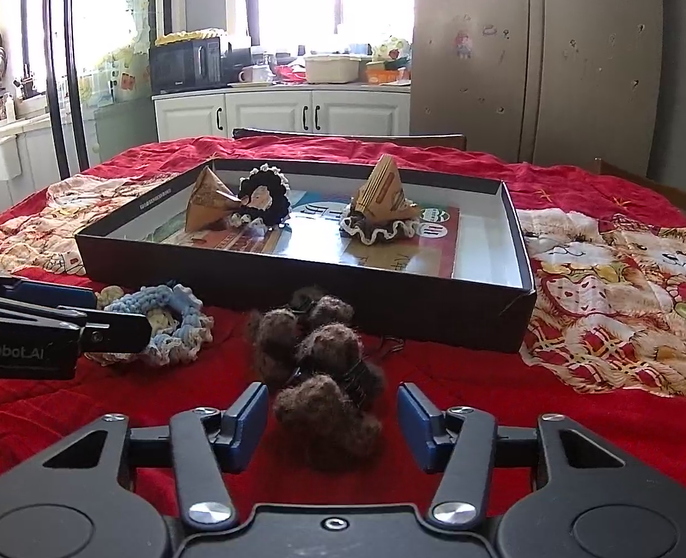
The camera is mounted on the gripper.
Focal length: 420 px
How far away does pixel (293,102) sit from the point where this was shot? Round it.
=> 71 in.
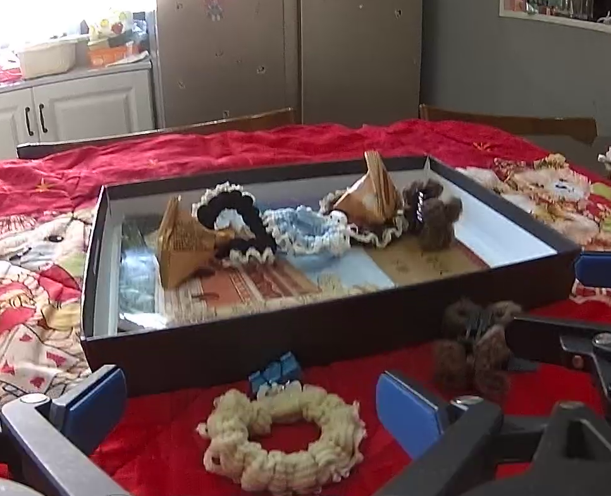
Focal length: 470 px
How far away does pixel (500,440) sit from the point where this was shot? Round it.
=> 3 in.
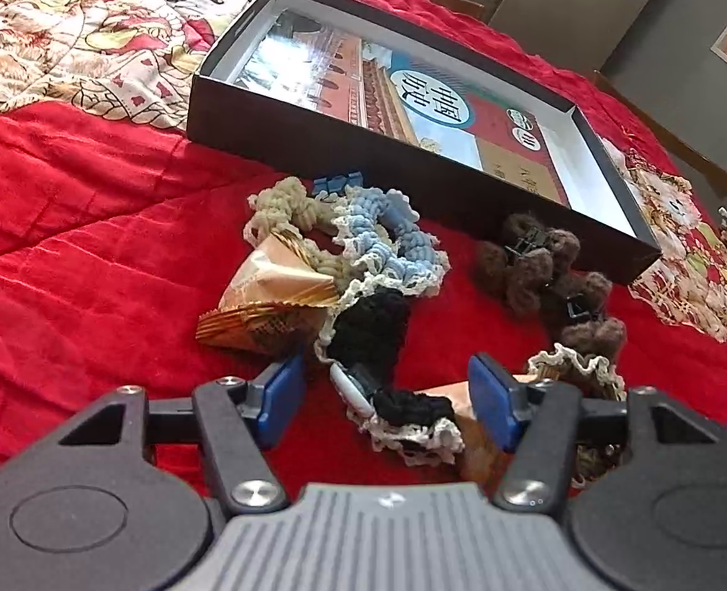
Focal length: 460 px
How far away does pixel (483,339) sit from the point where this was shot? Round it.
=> 9 in.
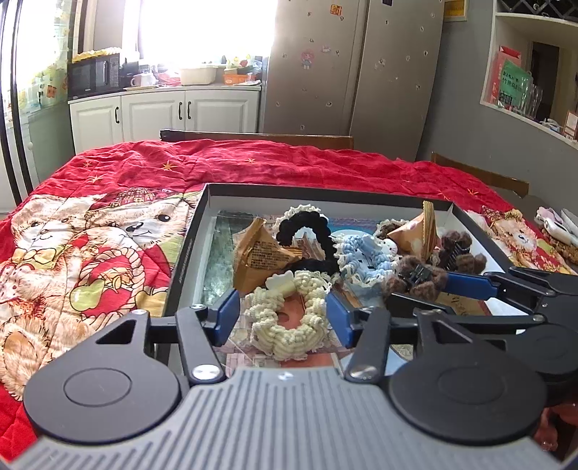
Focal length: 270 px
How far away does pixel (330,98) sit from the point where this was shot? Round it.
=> 48 in.
